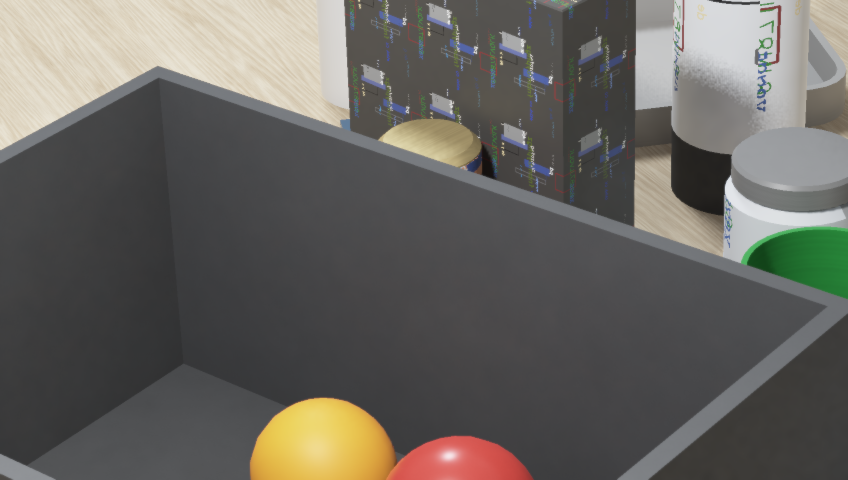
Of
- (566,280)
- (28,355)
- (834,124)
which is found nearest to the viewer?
(566,280)

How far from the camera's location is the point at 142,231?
4.580 feet

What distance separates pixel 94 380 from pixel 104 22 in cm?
48.3

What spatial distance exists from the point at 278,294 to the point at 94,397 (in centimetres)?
11.0

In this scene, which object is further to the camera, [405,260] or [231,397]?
[231,397]

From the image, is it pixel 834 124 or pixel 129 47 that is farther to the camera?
pixel 129 47

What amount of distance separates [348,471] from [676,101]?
1.302ft

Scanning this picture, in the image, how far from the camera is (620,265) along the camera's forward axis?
1.229m

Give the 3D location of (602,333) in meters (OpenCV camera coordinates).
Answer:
(0.081, 0.042, 1.253)

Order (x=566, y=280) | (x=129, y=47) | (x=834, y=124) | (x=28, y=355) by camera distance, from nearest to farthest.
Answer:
(x=566, y=280), (x=28, y=355), (x=834, y=124), (x=129, y=47)

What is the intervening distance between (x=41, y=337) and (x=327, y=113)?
0.392m

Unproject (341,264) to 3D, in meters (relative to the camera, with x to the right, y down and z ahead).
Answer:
(-0.040, 0.012, 1.344)

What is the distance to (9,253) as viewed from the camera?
4.334ft

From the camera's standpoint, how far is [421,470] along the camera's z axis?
1205mm

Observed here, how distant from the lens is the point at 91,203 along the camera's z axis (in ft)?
4.457

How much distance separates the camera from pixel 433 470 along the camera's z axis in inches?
47.33

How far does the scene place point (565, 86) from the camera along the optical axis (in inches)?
52.95

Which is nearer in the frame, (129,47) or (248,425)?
(248,425)

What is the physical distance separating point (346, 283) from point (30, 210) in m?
0.156

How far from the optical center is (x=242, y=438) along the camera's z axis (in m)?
1.392

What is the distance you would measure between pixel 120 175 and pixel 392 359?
16.3cm

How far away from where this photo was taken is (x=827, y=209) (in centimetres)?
139.5

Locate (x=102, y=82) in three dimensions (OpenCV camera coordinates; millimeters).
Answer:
(-203, -99, 1753)
